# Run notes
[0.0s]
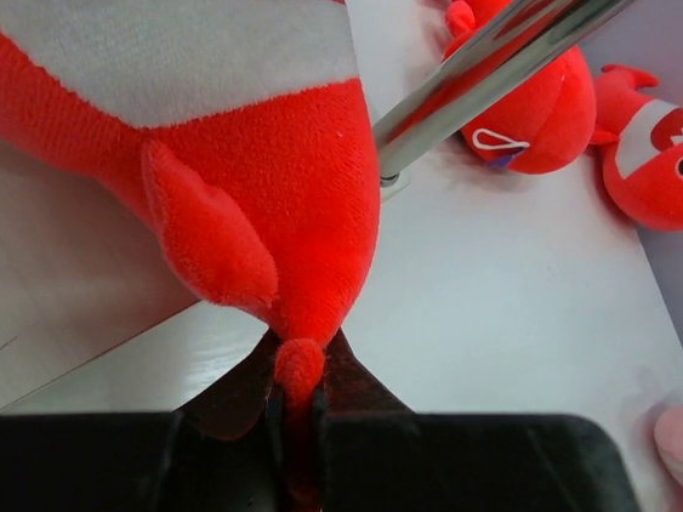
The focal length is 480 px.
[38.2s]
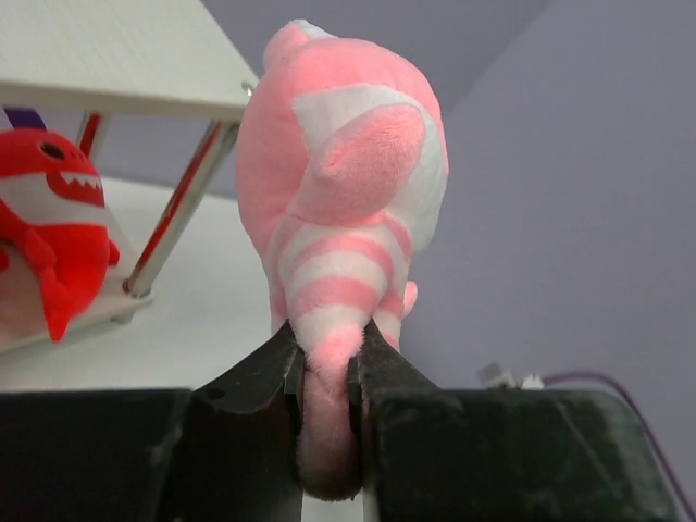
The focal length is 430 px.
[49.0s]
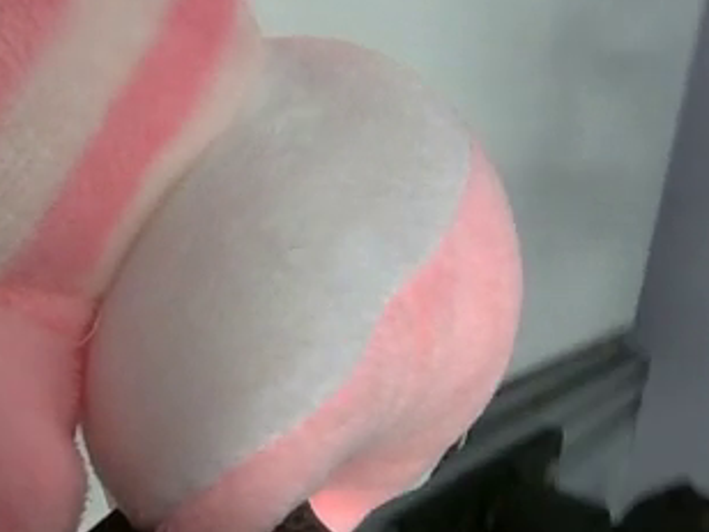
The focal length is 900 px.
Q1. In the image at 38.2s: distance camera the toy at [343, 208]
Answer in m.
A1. Around 0.117 m.

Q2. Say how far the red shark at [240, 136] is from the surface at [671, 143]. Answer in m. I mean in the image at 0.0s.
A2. Around 0.480 m.

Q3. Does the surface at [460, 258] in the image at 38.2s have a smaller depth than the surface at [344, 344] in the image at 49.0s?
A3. No.

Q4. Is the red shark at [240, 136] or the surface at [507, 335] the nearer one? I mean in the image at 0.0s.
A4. The red shark at [240, 136].

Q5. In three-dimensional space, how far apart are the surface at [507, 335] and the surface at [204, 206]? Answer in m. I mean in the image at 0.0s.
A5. Around 0.288 m.

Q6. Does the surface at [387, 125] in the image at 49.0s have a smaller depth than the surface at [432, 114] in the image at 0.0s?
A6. Yes.

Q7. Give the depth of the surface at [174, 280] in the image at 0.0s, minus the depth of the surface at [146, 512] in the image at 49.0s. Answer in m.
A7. 0.056 m.

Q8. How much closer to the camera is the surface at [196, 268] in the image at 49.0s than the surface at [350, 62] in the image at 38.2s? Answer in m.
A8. 0.035 m.

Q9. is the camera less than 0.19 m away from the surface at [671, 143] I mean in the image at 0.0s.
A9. No.

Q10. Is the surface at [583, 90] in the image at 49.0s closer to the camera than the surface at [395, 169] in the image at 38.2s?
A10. No.

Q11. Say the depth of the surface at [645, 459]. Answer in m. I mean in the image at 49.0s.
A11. Around 0.785 m.

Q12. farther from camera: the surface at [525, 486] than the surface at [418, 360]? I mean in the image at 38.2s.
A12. No.

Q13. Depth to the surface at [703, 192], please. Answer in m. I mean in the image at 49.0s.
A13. Around 0.744 m.

